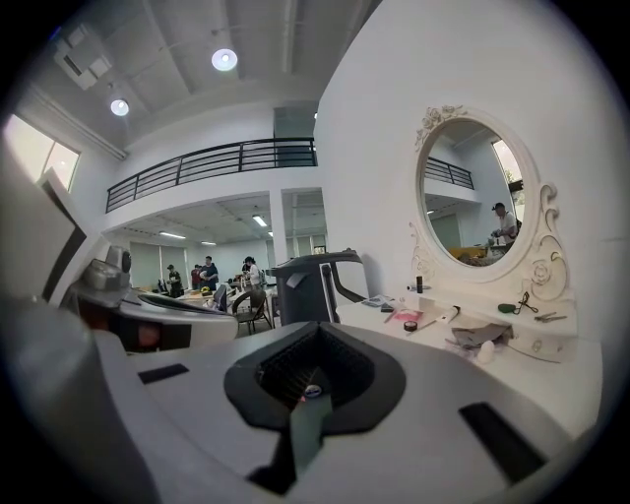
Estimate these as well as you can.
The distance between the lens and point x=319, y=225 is 473.8 centimeters.
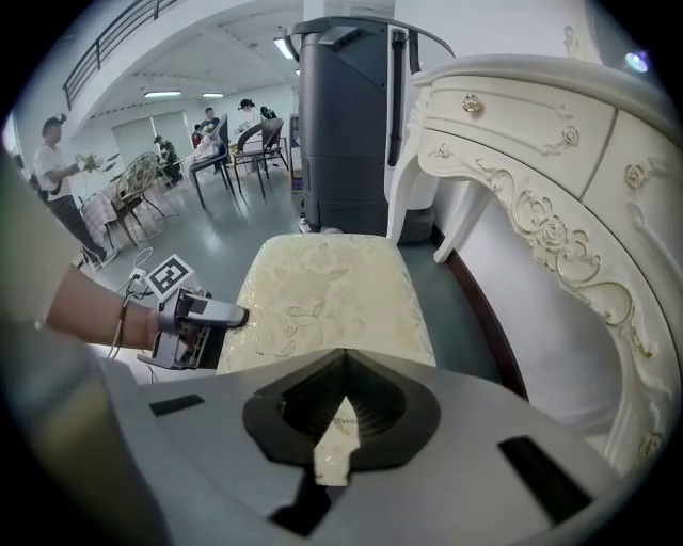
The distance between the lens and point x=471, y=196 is 53.1 centimeters.
